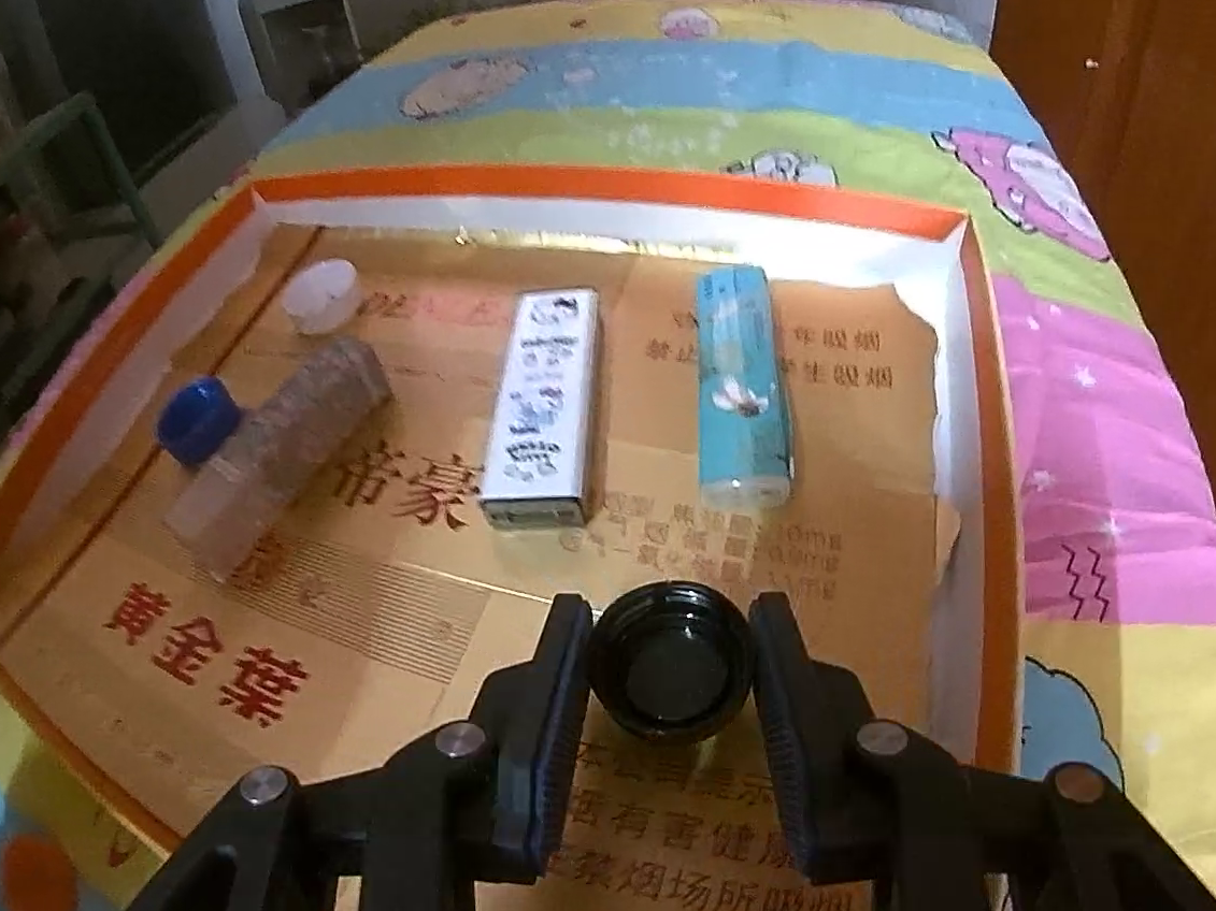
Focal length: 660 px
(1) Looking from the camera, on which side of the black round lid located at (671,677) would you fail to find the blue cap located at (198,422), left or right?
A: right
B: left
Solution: A
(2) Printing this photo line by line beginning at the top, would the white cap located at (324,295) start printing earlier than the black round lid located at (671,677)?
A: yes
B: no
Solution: A
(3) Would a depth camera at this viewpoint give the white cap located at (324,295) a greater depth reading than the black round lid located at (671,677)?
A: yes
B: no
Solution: A
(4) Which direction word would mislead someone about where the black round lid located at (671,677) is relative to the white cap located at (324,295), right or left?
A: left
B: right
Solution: A
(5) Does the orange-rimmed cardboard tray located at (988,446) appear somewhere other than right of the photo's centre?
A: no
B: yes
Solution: A
